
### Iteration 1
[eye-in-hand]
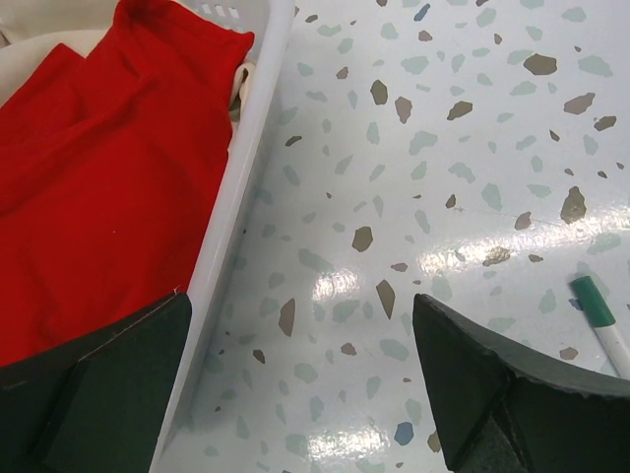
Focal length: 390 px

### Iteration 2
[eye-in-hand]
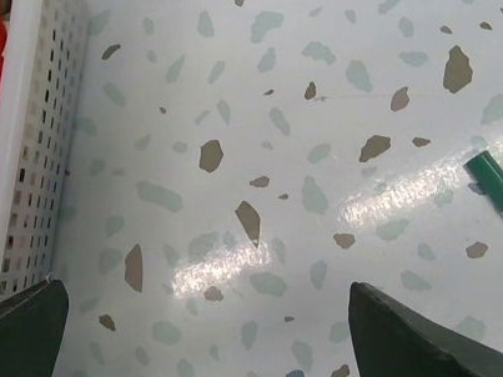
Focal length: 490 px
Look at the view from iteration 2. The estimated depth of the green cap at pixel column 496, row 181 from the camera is 240 mm.
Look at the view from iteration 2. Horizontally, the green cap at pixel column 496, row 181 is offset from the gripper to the right.
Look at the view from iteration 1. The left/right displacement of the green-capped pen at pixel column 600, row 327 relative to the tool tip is 180 mm right.
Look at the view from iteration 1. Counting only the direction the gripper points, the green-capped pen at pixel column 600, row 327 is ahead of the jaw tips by 33 mm.
